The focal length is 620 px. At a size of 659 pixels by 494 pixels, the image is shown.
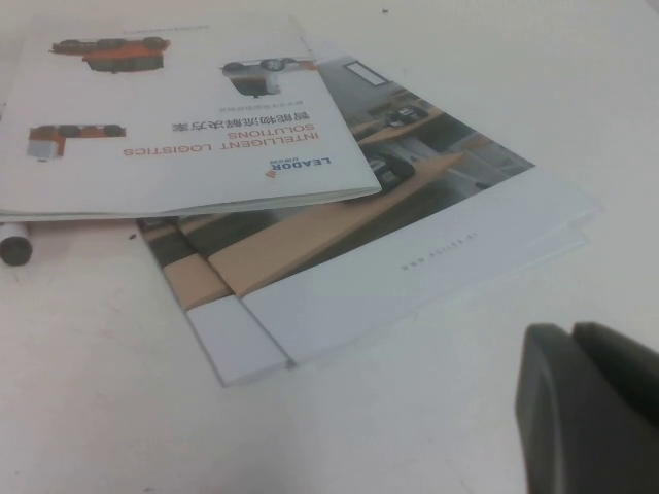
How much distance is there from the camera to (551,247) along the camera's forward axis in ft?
1.102

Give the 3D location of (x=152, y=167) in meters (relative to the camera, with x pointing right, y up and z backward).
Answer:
(-0.100, 0.052, -0.371)

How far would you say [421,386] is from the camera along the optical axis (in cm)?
26.5

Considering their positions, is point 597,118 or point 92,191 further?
point 597,118

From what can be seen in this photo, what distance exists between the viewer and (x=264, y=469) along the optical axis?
23.4 centimetres

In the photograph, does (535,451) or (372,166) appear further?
(372,166)

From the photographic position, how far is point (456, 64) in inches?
19.86

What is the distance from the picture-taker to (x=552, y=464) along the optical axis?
9.8cm

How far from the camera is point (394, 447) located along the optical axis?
0.243 metres

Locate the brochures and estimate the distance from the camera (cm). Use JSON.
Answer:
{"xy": [340, 247], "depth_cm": 32.9}

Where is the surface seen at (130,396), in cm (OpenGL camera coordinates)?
(-7.8, -5.9, -25.6)

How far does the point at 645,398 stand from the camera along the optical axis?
8.8 centimetres

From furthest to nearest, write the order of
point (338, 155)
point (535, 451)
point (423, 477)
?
point (338, 155) > point (423, 477) > point (535, 451)

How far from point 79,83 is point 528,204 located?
1.044 ft

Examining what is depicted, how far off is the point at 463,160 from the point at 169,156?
184 millimetres

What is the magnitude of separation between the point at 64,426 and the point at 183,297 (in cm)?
7.8

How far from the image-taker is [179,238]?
1.087ft

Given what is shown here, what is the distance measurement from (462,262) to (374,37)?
28.9cm
